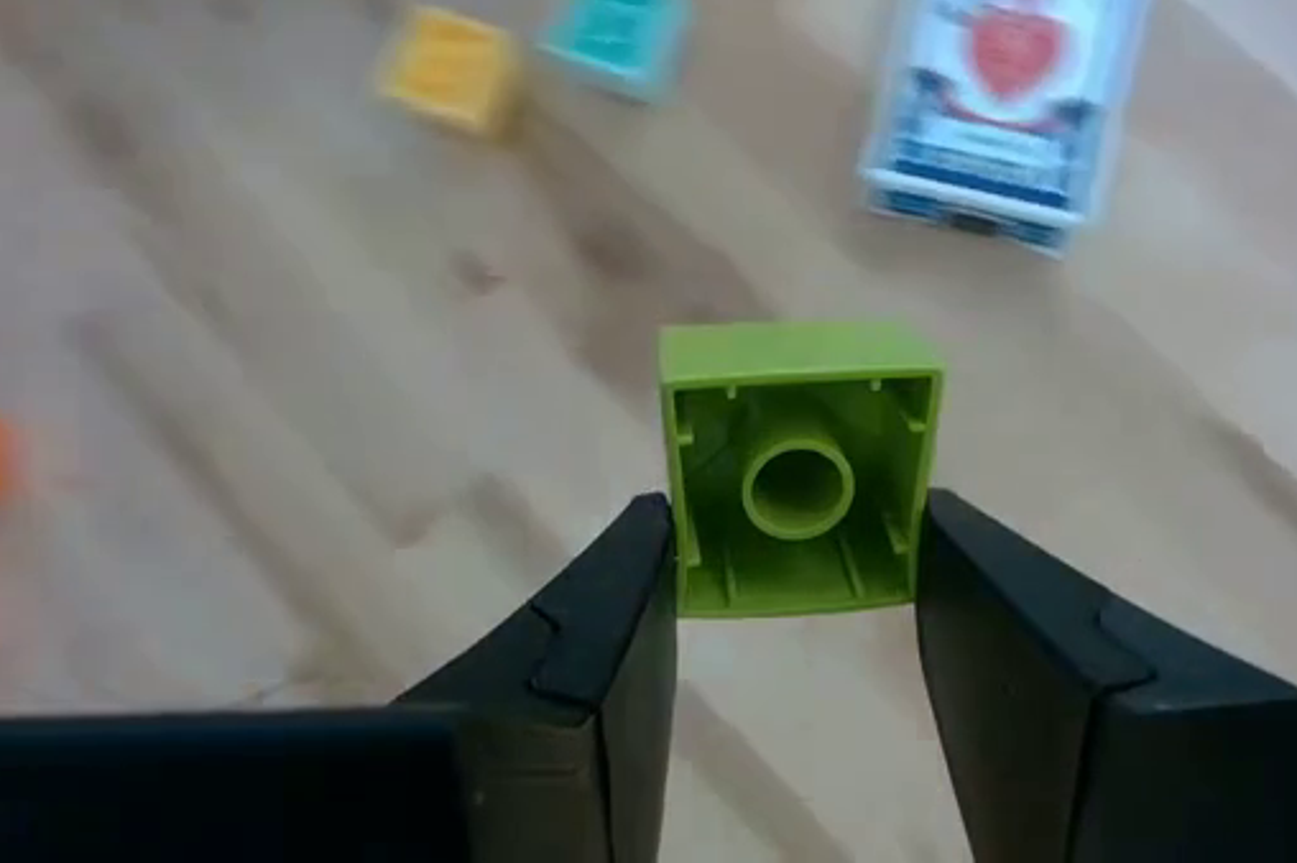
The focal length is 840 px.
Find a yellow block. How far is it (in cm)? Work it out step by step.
Location: (453, 72)
Edge pixels: (436, 116), (473, 21)
Span in pixels = sqrt((473 - 436)**2 + (116 - 21)**2) = 102 px
Physical span ~ 3.3 cm
Depth = focal length * physical span / span in pixels = 840 * 3.3 / 102 = 27.2 cm
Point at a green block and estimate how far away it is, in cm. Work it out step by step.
Location: (797, 402)
Edge pixels: (800, 326), (807, 611)
Span in pixels = sqrt((807 - 800)**2 + (611 - 326)**2) = 285 px
Physical span ~ 3.6 cm
Depth = focal length * physical span / span in pixels = 840 * 3.6 / 285 = 10.6 cm
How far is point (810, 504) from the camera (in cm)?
10.5
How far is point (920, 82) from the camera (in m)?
0.252
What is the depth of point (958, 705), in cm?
8.6
